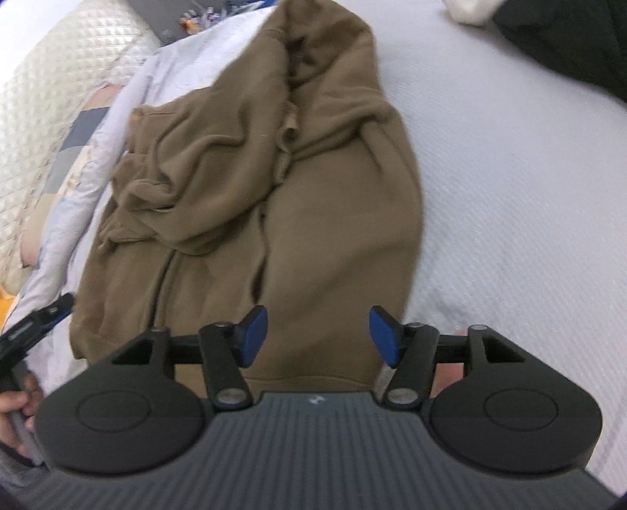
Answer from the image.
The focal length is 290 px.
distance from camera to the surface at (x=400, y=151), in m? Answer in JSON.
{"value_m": 0.275}
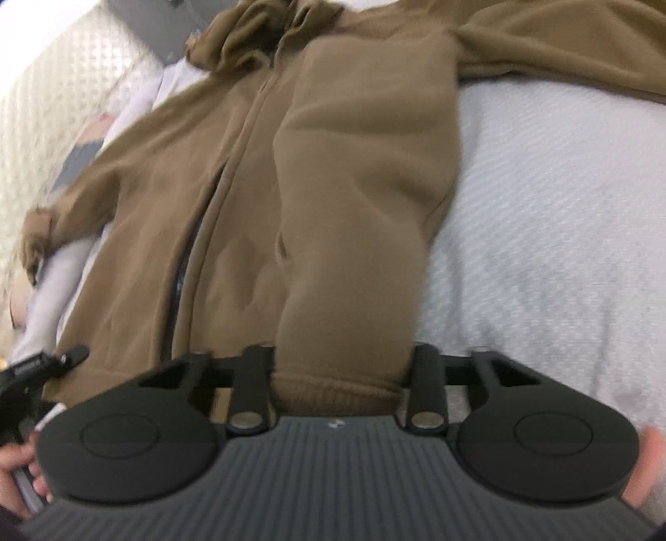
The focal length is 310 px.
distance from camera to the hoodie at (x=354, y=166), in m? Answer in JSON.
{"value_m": 0.143}
